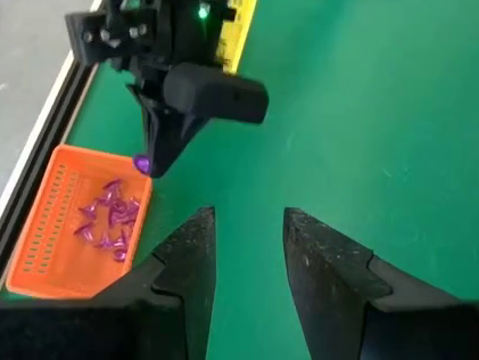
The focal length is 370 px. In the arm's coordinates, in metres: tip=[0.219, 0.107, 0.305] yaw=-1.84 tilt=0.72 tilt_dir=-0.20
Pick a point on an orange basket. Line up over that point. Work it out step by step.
Orange basket: at (60, 269)
Spot straight below the gripper: (246, 279)
Offset right in the image ≈ -0.204 m
Offset up in the image ≈ 0.010 m
Image right, in the arm's axes = (cos(yaw), sin(yaw)) = (cos(-1.84), sin(-1.84)) = (-0.266, -0.964)
Image up, in the arm's axes = (-sin(yaw), cos(yaw)) = (0.964, -0.266)
Move = offset right × image right + offset up × image up = -0.204 × (-0.266, -0.964) + 0.010 × (0.964, -0.266) = (0.064, 0.194) m
Goal = tip + move = (0.219, 0.107) + (0.064, 0.194) = (0.283, 0.301) m
Distance to move = √(0.064² + 0.194²) = 0.204 m
Lined up before moving (within 0.02 m)? 0.204 ≥ 0.02, so no
